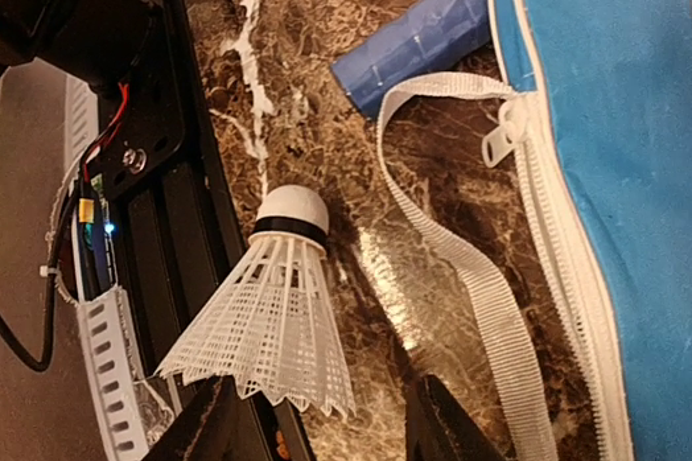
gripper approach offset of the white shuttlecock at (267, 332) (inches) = 1.3
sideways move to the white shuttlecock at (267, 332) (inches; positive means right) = -0.6
